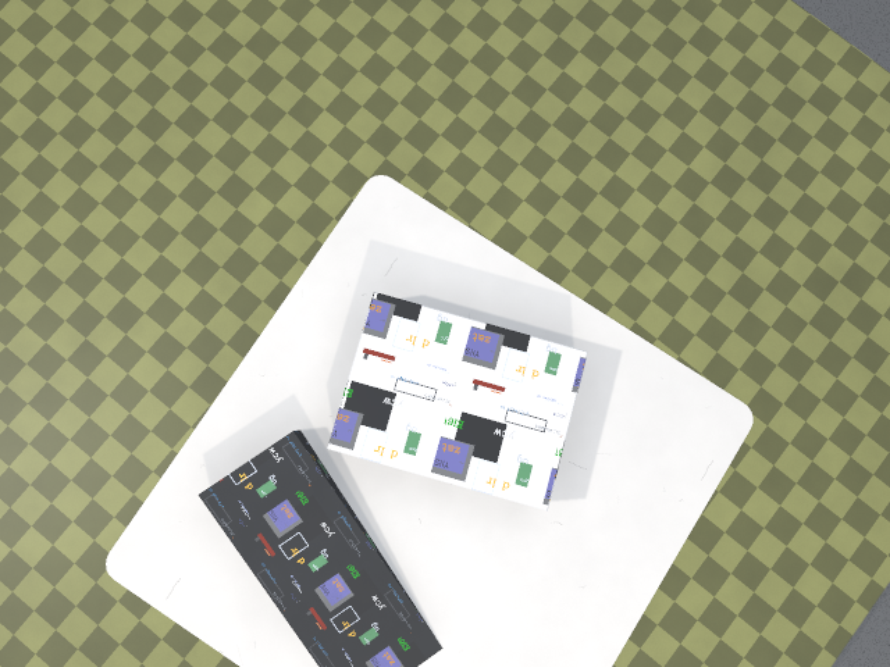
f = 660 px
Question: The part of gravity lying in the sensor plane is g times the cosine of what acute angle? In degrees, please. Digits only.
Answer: 83

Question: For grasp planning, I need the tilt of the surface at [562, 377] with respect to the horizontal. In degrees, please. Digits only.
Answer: 0

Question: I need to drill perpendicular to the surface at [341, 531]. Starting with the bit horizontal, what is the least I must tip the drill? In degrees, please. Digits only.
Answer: 82

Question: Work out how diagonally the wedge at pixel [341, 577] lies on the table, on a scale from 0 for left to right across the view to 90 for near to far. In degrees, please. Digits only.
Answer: 56

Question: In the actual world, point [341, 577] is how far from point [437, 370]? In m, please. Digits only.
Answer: 0.15

